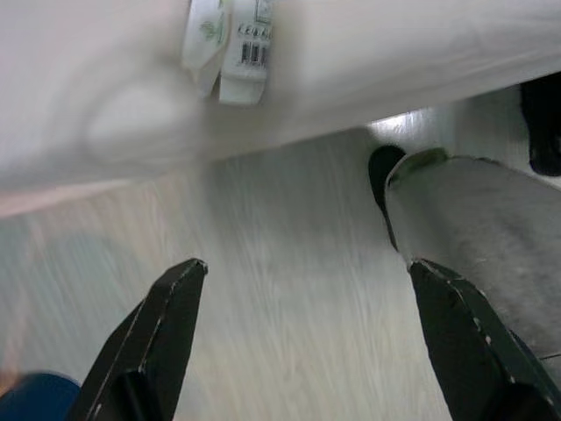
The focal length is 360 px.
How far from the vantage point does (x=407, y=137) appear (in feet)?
1.92

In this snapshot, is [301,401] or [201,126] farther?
[301,401]

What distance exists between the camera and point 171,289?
8.5cm

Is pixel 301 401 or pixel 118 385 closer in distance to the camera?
pixel 118 385

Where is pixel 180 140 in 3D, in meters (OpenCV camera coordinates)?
(-0.062, -0.041, 0.206)

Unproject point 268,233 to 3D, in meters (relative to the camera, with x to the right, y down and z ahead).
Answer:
(-0.033, 0.042, 0.655)

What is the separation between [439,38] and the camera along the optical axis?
0.16 meters

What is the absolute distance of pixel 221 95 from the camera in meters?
0.17

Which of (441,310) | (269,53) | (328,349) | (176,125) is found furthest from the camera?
(328,349)

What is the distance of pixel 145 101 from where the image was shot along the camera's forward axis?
0.598ft

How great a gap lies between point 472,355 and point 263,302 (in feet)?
2.12

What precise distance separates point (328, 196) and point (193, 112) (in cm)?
45.3

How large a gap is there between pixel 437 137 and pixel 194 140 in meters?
0.48

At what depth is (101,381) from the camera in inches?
2.51

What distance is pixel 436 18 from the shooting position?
0.16 meters

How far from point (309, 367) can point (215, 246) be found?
0.31 meters

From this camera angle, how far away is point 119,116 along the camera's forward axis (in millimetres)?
186

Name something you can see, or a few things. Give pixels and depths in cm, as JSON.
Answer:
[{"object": "wooden floor", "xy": [280, 288], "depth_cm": 68.3}]
